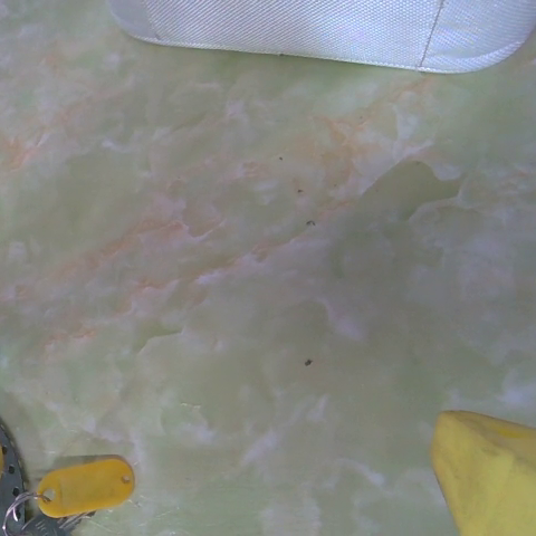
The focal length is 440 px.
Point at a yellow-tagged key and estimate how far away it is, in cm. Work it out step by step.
Location: (85, 488)
Edge pixels: (45, 496), (133, 477)
Size in the image = √((133 − 45)² + (496 − 477)²) = 90 px
Physical size ≈ 4.5 cm
Depth = focal length × physical size / size in the image = 440 × 4.5 / 90 = 22.0 cm
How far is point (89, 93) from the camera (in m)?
0.284
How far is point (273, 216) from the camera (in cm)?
23.4
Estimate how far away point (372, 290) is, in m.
0.213
